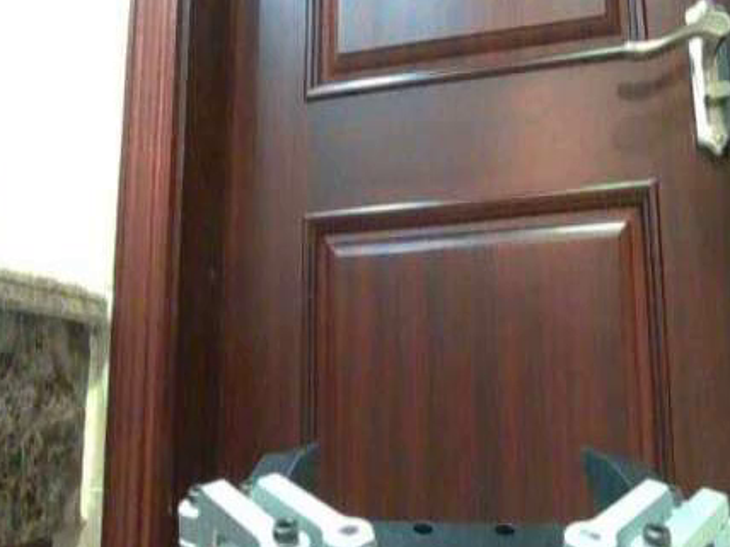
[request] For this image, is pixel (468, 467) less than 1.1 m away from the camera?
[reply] Yep
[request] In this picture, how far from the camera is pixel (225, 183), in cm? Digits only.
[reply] 77.6
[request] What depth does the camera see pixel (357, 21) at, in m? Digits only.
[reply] 0.761
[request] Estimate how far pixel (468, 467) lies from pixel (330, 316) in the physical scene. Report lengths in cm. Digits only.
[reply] 22.4
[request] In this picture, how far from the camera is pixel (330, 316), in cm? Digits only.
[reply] 72.3
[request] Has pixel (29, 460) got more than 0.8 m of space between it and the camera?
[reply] Nope
